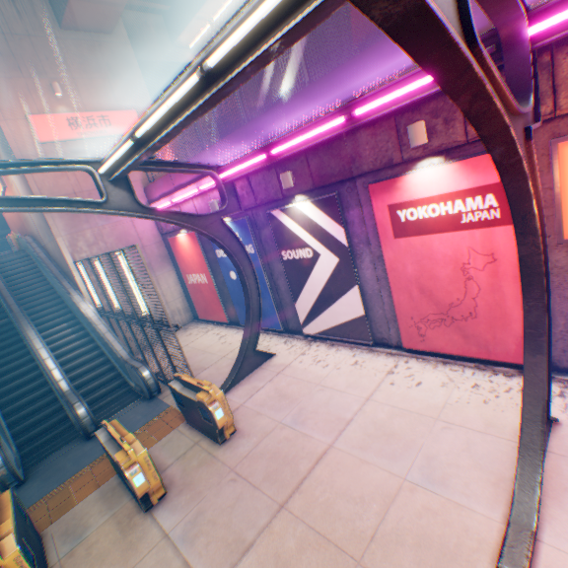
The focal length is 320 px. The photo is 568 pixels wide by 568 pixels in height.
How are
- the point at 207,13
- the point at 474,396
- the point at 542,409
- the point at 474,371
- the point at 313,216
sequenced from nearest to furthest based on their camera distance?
the point at 542,409, the point at 474,396, the point at 474,371, the point at 313,216, the point at 207,13

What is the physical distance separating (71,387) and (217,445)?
572 cm

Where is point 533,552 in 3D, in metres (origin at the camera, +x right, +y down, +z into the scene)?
(3.07, 3.31, 4.00)

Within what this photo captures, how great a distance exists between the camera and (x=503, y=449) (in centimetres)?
536

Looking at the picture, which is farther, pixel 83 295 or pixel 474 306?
pixel 83 295

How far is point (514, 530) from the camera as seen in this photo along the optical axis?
4.16 meters

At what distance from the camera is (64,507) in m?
6.82

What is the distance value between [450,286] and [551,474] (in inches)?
140

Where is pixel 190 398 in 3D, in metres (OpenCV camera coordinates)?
(-2.24, 2.75, 7.49)

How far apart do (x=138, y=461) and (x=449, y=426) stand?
5.91m

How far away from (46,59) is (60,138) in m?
3.12

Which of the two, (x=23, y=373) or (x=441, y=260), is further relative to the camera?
(x=23, y=373)

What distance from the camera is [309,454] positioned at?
20.9 ft

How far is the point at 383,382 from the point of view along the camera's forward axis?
781cm

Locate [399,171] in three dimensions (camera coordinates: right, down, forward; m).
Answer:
(2.48, -2.43, 6.86)

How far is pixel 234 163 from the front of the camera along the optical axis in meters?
8.65

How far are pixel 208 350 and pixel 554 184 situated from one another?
37.2ft

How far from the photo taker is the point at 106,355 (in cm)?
1209

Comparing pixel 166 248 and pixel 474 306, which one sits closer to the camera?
pixel 474 306

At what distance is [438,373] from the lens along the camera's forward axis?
7.56 m

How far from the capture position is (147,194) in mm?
14990

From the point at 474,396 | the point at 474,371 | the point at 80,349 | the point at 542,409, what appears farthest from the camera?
the point at 80,349

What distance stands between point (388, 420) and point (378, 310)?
2.99m
